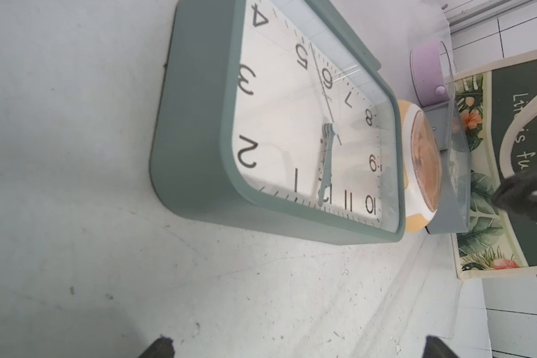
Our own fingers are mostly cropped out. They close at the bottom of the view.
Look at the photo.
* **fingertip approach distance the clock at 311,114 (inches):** 2.8
